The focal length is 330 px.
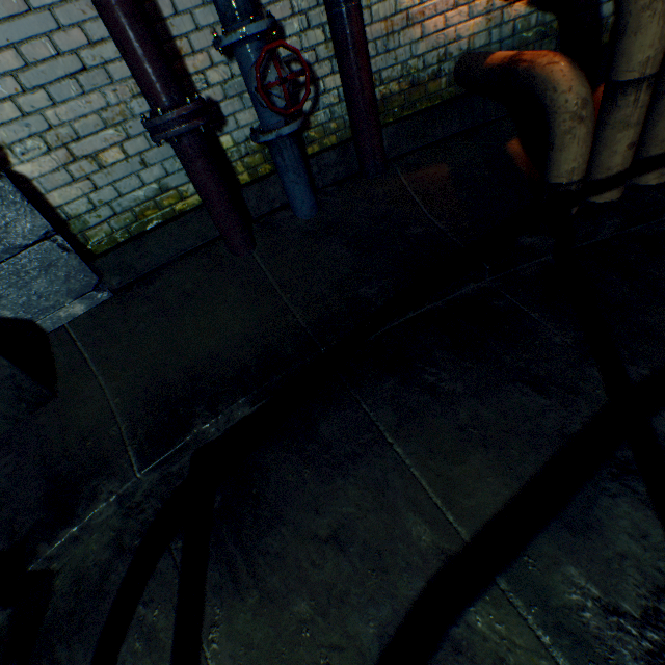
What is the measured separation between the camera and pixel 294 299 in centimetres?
225

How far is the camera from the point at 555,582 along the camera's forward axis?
1021mm

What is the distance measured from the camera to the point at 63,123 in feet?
6.52

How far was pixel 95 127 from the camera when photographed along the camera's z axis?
2061 mm

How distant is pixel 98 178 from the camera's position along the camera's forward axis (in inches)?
86.0

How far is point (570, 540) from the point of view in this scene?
1.08m

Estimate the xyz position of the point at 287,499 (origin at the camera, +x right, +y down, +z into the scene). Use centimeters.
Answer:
(-20, 72, 144)

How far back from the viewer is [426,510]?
1259mm

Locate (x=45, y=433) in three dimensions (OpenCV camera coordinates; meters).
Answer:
(-1.66, 0.58, 1.92)

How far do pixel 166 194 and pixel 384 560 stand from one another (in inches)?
102

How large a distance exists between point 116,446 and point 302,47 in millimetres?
2788

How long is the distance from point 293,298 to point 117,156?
4.83 ft

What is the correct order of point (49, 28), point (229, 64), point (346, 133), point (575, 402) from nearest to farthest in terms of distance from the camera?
point (575, 402)
point (49, 28)
point (229, 64)
point (346, 133)

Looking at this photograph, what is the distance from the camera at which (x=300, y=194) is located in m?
2.48

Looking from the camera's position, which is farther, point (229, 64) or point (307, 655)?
point (229, 64)

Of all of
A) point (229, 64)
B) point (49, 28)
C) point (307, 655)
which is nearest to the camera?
point (307, 655)

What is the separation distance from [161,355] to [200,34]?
2.02m

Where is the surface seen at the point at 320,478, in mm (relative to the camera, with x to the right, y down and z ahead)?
(-53, 644, 1466)

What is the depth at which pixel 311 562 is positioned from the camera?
4.08 ft

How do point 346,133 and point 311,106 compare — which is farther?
point 346,133

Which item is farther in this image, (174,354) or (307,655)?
(174,354)

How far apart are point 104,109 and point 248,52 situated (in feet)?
3.14

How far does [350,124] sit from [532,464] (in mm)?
2447
